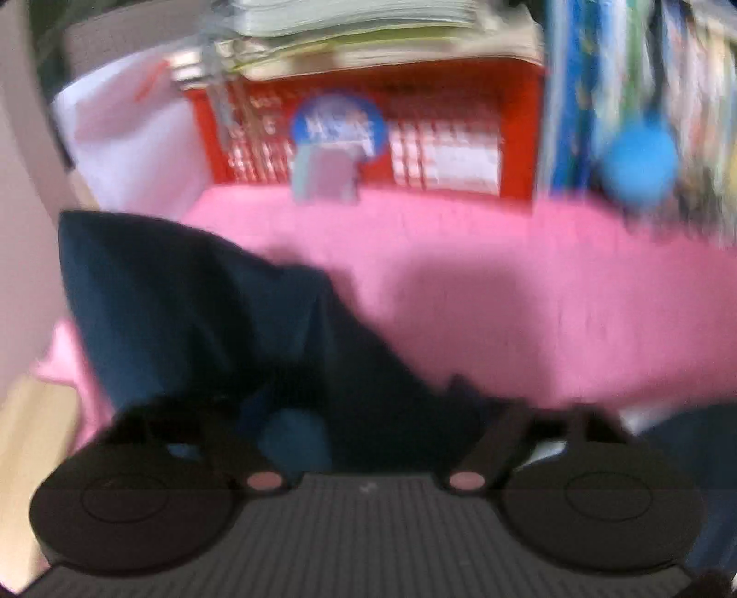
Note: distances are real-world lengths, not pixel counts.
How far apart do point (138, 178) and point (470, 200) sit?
0.313 metres

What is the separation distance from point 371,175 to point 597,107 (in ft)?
0.740

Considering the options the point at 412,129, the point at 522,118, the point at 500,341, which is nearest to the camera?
the point at 500,341

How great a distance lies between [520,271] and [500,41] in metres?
0.145

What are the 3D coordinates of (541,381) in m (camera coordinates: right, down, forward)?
(0.081, 0.039, 0.142)

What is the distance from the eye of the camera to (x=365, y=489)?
6.0cm

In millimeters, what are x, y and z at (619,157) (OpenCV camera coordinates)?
(211, -118, 211)

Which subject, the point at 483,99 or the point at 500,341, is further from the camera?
the point at 483,99

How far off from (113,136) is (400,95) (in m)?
0.271

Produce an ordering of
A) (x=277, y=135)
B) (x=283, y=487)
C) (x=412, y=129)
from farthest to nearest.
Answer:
(x=277, y=135)
(x=412, y=129)
(x=283, y=487)

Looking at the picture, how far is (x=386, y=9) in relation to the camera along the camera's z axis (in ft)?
0.556

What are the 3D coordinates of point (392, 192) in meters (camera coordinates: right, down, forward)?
(0.022, -0.091, 0.286)

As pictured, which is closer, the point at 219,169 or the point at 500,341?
the point at 500,341

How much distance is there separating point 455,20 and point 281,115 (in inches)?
8.24

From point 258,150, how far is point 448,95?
0.213 metres

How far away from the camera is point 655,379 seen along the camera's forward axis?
12.7 centimetres

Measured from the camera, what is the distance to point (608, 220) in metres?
0.229

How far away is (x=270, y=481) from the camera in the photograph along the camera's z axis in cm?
6.4

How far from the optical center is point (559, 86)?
0.694 ft

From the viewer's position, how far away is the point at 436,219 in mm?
249

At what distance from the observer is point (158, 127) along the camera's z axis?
27.5 centimetres

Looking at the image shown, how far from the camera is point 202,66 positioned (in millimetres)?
270

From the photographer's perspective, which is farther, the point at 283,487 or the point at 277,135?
the point at 277,135
